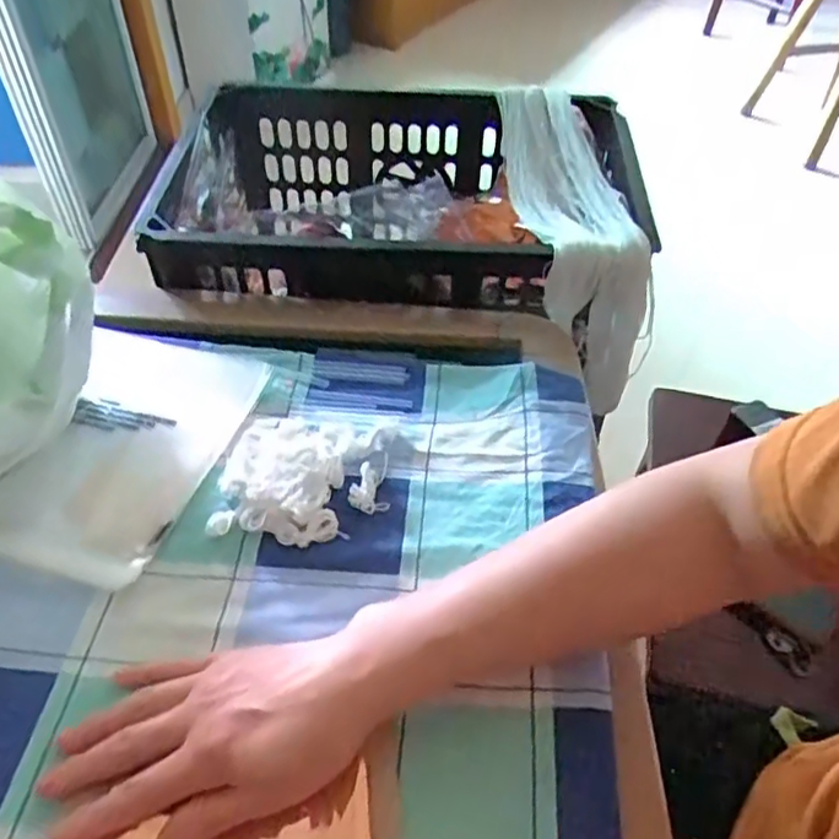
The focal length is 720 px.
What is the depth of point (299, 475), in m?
0.458
